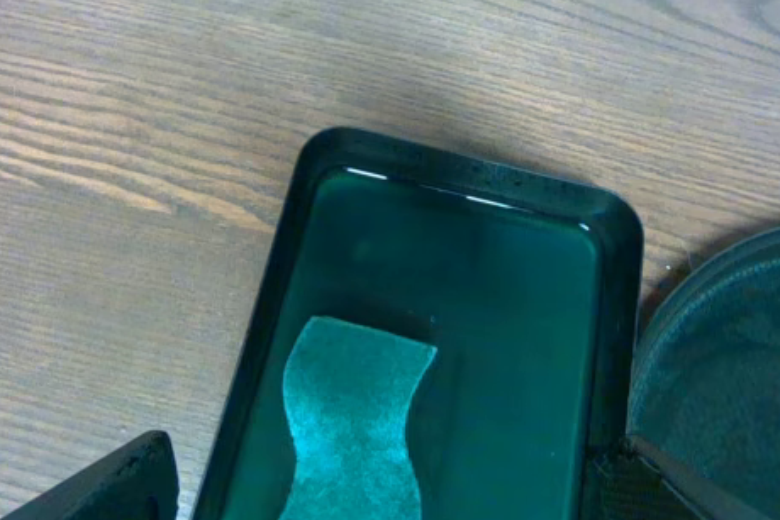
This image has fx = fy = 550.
The small rectangular tray at pixel [465, 253] lies roughly 23.3 cm from the fingertips.
